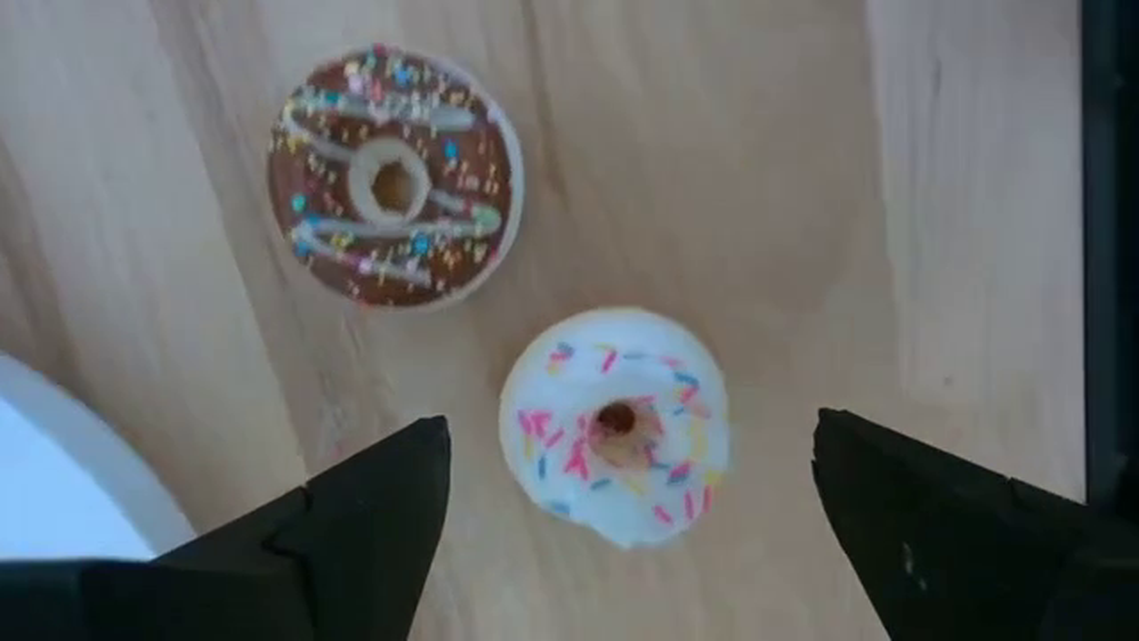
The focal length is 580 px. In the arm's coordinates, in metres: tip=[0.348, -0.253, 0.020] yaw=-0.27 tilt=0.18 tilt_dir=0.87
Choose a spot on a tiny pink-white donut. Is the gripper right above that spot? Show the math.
Tiny pink-white donut: at (614, 428)
Going straight down, the gripper lands at: (620, 413)
Offset right in the picture ≈ -0.001 m
Offset up in the picture ≈ -0.003 m
Picture right, in the arm's axes = (cos(yaw), sin(yaw)) = (cos(-0.27), sin(-0.27)) = (0.964, -0.267)
Picture up, in the arm's axes = (-sin(yaw), cos(yaw)) = (0.267, 0.964)
Move = offset right × picture right + offset up × picture up = -0.001 × (0.964, -0.267) + (-0.003) × (0.267, 0.964) = (-0.002, -0.003) m
New position = tip + move = (0.348, -0.253) + (-0.002, -0.003) = (0.346, -0.256) m
Length of the move = √((-0.002)² + (-0.003)²) = 0.004 m
Lined up (within 0.02 m)? 0.004 < 0.02, so yes
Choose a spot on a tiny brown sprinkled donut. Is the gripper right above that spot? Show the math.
Tiny brown sprinkled donut: at (394, 178)
Going straight down, the gripper lands at: (620, 413)
Offset right in the picture ≈ -0.043 m
Offset up in the picture ≈ 0.046 m
Picture right, in the arm's axes = (cos(yaw), sin(yaw)) = (cos(-0.27), sin(-0.27)) = (0.964, -0.267)
Picture up, in the arm's axes = (-sin(yaw), cos(yaw)) = (0.267, 0.964)
Move = offset right × picture right + offset up × picture up = -0.043 × (0.964, -0.267) + 0.046 × (0.267, 0.964) = (-0.029, 0.056) m
New position = tip + move = (0.348, -0.253) + (-0.029, 0.056) = (0.319, -0.197) m
Length of the move = √((-0.029)² + 0.056²) = 0.063 m
Lined up (within 0.02 m)? 0.063 ≥ 0.02, so no
